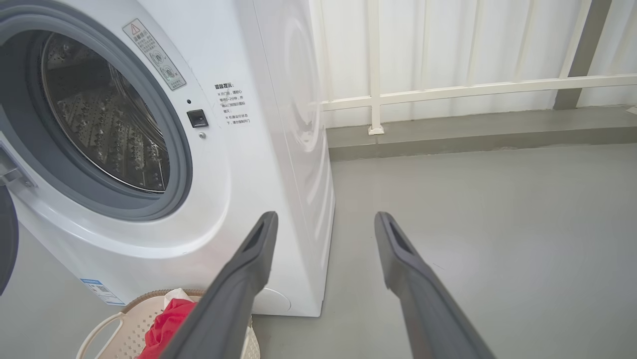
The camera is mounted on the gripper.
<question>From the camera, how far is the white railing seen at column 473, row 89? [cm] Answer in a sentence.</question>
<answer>The white railing seen at column 473, row 89 sits about 111.9 centimeters away.</answer>
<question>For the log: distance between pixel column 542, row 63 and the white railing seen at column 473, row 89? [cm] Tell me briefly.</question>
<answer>Just about 33.0 centimeters.</answer>
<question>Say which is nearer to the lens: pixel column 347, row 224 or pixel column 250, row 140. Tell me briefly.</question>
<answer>Should be pixel column 250, row 140.</answer>
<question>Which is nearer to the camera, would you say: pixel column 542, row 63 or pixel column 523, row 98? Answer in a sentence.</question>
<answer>That's pixel column 542, row 63.</answer>
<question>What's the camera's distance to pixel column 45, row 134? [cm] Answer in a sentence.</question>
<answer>Pixel column 45, row 134 sits about 43.5 centimeters away.</answer>
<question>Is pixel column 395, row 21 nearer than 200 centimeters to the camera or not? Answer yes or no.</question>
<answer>yes</answer>
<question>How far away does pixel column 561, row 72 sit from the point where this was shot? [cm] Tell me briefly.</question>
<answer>105.7 centimeters.</answer>
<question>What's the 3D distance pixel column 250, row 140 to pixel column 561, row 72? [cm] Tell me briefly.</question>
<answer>Roughly 151.4 centimeters.</answer>
